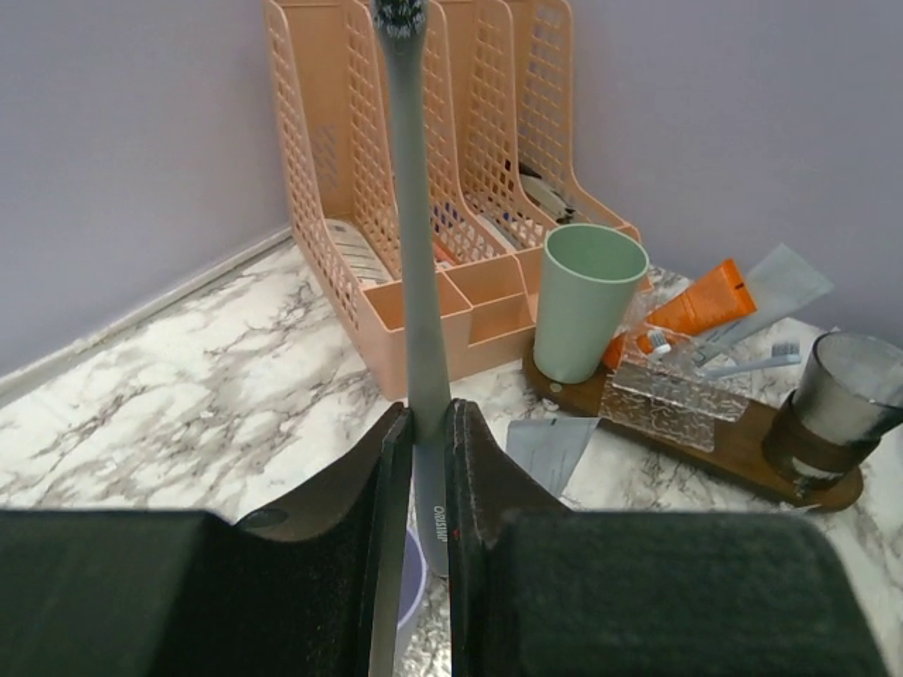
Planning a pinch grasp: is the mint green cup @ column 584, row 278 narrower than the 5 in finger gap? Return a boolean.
True
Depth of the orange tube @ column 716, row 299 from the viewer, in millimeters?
431 mm.
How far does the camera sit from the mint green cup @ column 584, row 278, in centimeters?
42.3 cm.
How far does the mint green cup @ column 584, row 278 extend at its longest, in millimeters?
137 mm.
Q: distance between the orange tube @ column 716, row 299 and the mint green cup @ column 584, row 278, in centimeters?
10.6 cm.
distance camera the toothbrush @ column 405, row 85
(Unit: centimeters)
9.9 cm.
